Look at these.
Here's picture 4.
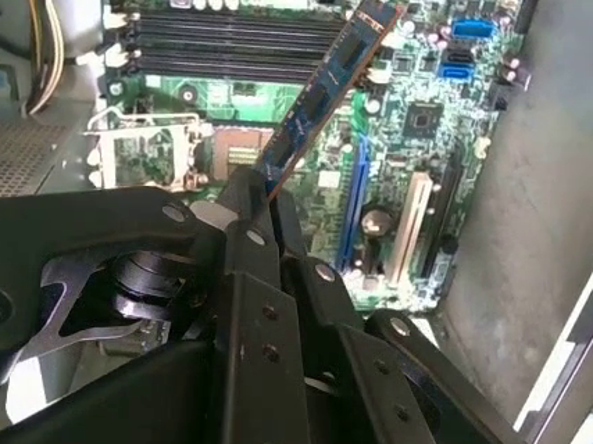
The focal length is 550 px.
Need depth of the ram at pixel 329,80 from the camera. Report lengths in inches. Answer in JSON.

{"estimate_in": 5.9}

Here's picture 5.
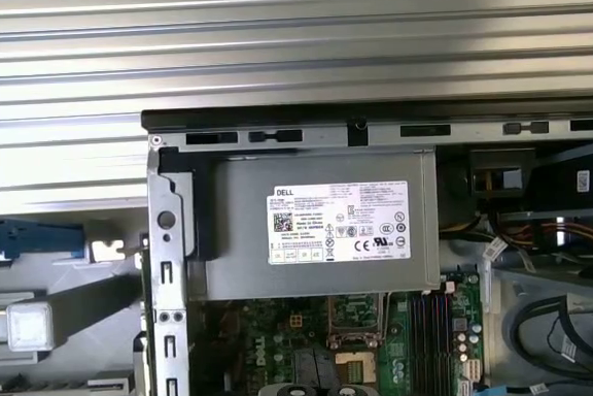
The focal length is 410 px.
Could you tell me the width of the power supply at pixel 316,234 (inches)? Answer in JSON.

{"estimate_in": 3.0}

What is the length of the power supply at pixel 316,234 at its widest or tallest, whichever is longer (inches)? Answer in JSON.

{"estimate_in": 4.8}

